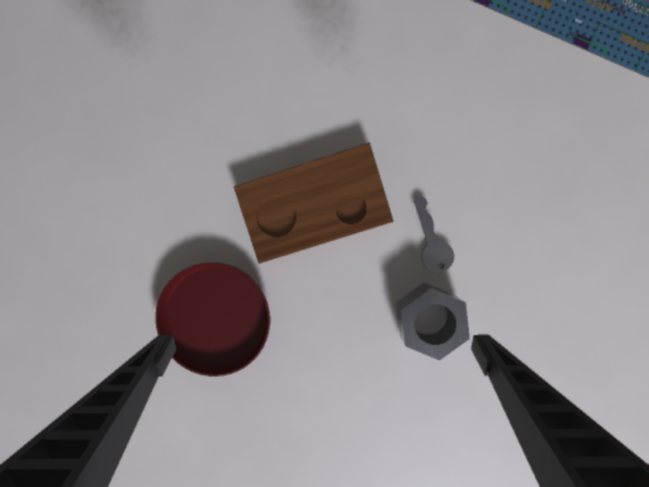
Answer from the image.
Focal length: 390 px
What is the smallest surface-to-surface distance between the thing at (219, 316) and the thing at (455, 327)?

0.080 meters

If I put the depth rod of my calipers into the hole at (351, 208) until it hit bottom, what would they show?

0.004 meters

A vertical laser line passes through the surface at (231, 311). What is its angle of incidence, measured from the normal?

0 degrees

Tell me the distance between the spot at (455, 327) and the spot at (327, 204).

0.106 meters

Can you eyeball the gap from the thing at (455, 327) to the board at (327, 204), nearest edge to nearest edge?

0.044 meters

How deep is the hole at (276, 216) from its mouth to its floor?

0.003 meters

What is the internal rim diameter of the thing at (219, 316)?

0.070 meters

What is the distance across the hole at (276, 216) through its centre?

0.025 meters

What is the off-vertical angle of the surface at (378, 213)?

90 degrees

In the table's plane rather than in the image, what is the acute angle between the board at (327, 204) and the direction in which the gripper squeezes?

17 degrees

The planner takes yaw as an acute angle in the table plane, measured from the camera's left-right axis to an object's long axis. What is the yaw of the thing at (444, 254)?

80 degrees

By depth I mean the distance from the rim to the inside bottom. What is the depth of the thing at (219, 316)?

0.009 meters

